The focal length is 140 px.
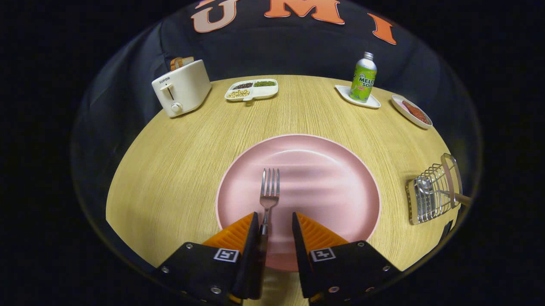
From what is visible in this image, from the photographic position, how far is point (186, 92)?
0.953ft

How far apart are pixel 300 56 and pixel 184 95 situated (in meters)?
0.53

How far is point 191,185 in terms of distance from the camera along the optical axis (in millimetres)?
190

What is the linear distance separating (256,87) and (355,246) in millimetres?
453

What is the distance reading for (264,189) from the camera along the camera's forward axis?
179 millimetres

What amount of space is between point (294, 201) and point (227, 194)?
8.5 cm

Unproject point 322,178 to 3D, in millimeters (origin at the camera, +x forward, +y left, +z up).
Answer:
(185, -70, -41)

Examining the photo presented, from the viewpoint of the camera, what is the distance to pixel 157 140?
27.7 cm

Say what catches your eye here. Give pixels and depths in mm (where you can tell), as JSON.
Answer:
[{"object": "fork", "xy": [269, 193], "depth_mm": 174}, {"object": "wooden table", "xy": [177, 169], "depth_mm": 212}, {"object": "wire cutlery holder", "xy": [431, 195]}]

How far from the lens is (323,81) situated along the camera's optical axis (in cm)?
46.7

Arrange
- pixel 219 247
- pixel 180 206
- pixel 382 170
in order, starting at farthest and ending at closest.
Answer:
1. pixel 382 170
2. pixel 180 206
3. pixel 219 247

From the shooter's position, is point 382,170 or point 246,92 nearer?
point 382,170

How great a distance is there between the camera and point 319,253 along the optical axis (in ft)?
0.19

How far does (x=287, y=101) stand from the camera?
1.141ft

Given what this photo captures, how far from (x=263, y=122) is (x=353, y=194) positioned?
0.23m

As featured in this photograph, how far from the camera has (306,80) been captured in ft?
1.53

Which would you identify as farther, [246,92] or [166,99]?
[246,92]

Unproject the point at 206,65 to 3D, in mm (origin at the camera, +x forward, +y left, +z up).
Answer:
(570, 368, 565)
